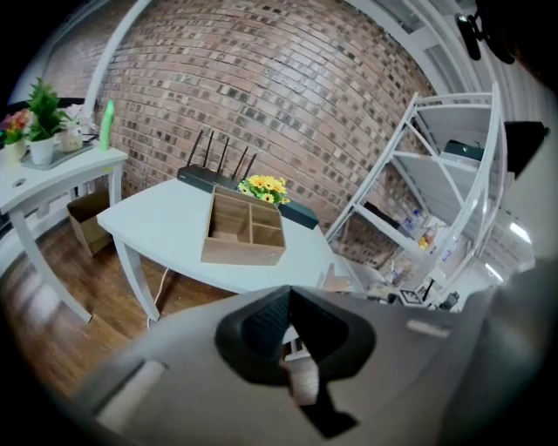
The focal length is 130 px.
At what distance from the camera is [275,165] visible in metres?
0.699

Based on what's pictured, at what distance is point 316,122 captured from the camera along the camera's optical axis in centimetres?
59.9

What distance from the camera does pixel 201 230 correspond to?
0.321 metres

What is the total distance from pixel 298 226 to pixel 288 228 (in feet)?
0.320

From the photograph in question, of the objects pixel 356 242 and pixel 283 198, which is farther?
pixel 356 242

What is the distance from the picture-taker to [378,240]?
1.039 metres

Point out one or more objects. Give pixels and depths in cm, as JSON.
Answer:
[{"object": "container", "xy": [241, 253], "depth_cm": 27.7}]

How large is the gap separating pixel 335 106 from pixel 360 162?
0.365 meters

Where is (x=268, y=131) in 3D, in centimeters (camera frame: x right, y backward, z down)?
(-7.8, -60.7, -48.1)

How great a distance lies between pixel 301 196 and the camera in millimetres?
797

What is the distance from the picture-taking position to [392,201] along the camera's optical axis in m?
0.857

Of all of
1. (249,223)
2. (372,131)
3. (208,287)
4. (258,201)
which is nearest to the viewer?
(249,223)

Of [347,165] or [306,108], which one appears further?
[347,165]

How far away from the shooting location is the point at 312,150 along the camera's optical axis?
0.671 m

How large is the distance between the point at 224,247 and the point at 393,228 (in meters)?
0.700

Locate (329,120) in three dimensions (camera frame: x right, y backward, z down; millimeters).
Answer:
(254, -595, -562)

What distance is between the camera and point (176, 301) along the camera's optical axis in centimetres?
64.9

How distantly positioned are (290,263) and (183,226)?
327mm
